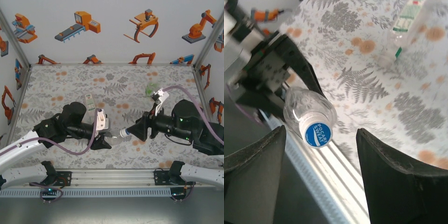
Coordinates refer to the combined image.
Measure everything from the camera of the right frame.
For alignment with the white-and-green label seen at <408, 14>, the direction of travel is right.
